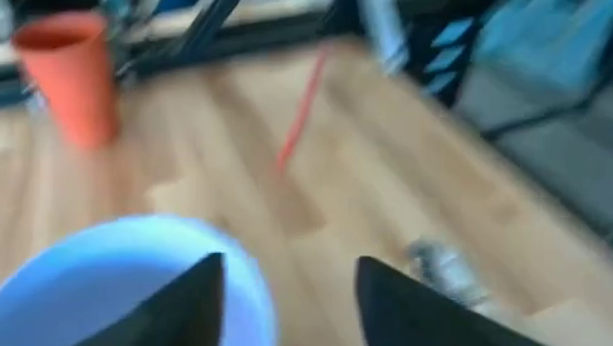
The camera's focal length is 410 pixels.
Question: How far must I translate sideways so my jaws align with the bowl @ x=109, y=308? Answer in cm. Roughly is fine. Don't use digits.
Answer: eleven centimetres to the left

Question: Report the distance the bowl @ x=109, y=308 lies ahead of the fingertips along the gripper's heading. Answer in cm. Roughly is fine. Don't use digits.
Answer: twelve centimetres

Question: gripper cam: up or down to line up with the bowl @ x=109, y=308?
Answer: down

